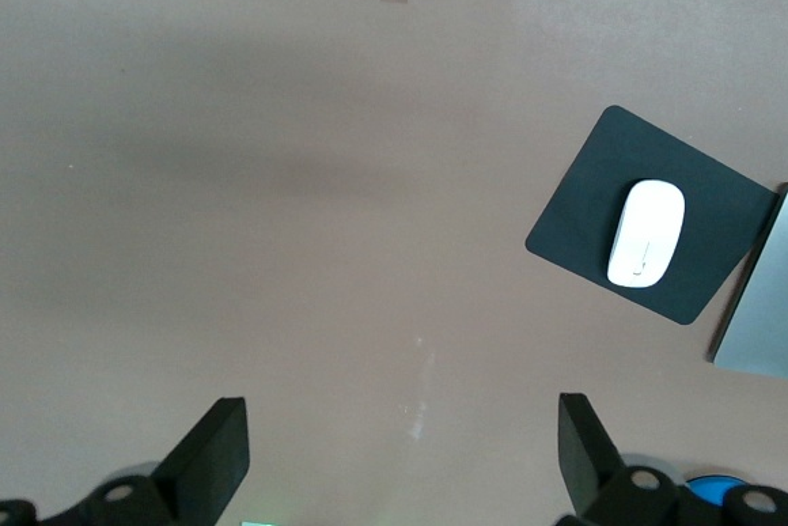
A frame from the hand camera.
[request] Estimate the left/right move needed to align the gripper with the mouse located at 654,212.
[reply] Looks like 8.3 inches right.
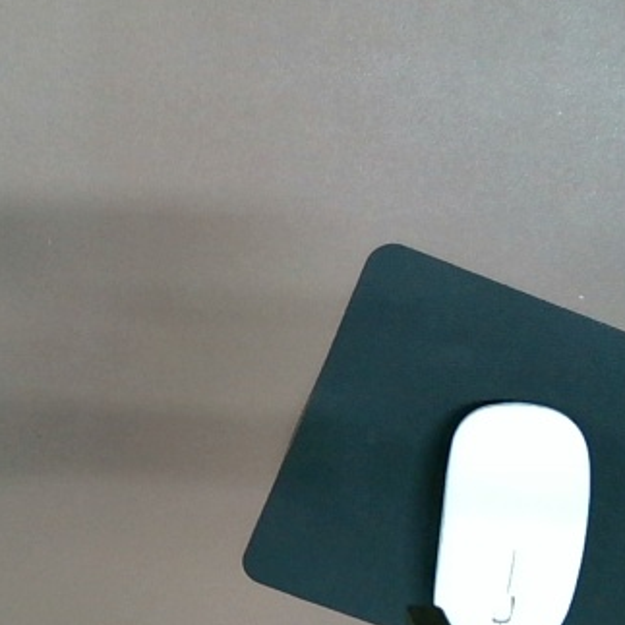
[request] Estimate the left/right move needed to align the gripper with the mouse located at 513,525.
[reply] Looks like 4.5 inches right.
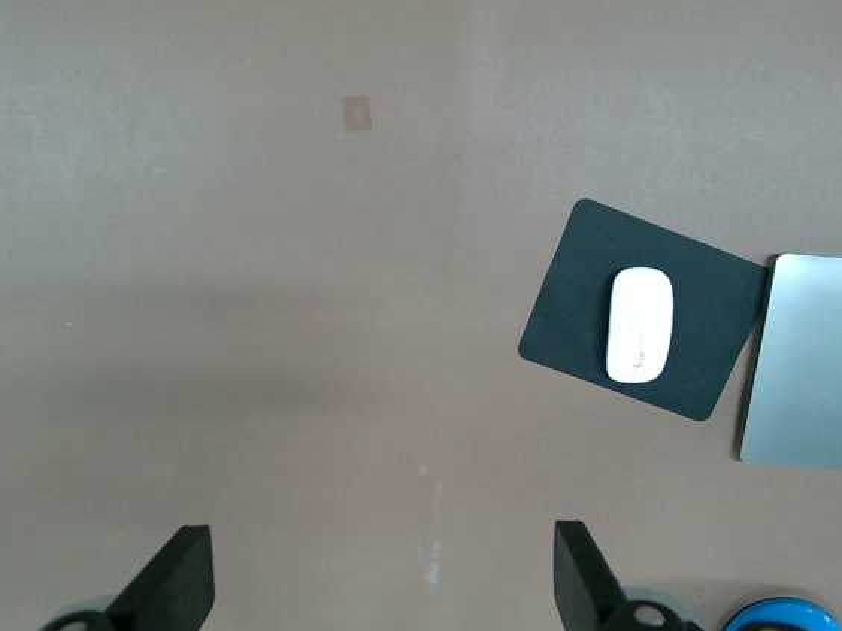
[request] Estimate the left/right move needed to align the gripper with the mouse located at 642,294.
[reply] Looks like 8.4 inches right.
